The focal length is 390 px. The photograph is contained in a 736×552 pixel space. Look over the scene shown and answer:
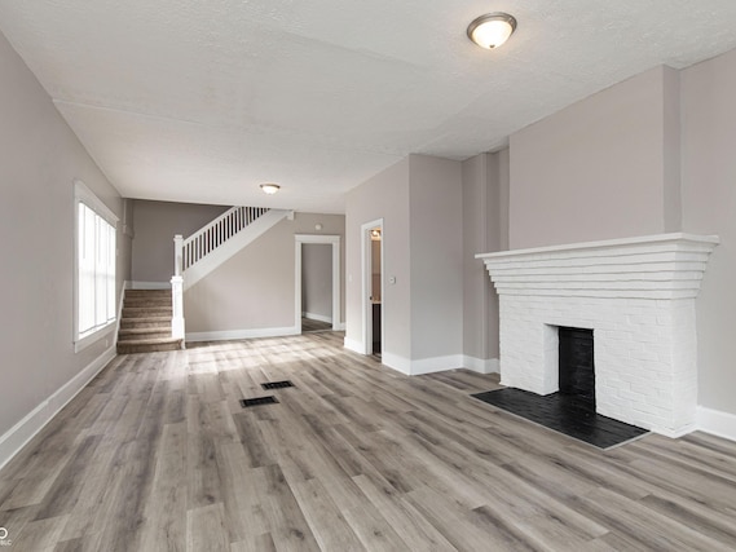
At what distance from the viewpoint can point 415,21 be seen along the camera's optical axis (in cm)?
235

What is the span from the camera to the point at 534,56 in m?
2.69

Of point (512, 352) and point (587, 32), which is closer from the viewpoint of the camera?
point (587, 32)

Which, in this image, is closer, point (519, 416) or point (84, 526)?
point (84, 526)

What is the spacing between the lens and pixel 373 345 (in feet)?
22.3

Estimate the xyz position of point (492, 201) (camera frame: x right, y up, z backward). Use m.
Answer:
(1.55, 0.93, -4.77)

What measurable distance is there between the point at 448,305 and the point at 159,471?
354 centimetres

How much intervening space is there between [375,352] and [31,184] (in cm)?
467

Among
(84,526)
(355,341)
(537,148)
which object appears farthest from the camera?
(355,341)

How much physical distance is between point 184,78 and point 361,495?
3.20m

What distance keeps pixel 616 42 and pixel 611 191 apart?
1107 millimetres

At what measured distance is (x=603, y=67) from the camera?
9.30 ft

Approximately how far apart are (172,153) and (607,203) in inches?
185

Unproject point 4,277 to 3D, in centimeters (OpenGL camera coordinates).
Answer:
(-233, -1, -262)

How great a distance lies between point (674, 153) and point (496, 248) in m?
2.13

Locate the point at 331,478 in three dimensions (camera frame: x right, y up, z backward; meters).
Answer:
(-0.21, -1.19, -2.29)

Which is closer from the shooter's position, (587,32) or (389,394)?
(587,32)

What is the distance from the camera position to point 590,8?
7.23ft

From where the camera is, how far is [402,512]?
193 centimetres

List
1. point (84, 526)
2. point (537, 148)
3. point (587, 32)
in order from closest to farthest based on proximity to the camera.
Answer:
point (84, 526) → point (587, 32) → point (537, 148)

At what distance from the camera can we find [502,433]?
2.88 m

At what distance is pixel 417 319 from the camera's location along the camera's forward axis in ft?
15.8

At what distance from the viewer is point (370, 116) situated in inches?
148
